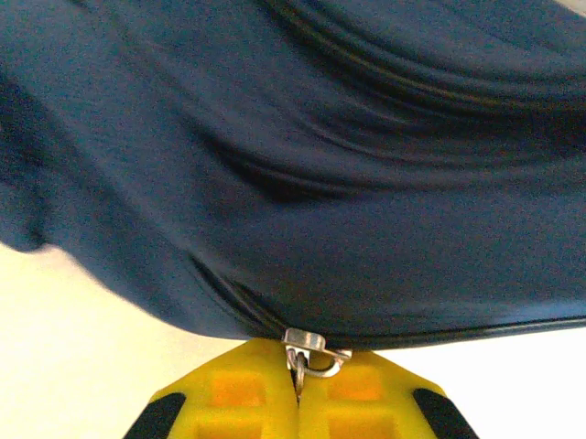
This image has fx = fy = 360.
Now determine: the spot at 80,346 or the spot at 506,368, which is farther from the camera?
The spot at 506,368

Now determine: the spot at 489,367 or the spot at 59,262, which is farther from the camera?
The spot at 489,367

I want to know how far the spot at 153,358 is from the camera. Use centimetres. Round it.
16 centimetres

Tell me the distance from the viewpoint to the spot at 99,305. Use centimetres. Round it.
16 centimetres

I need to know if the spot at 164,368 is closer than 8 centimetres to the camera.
No

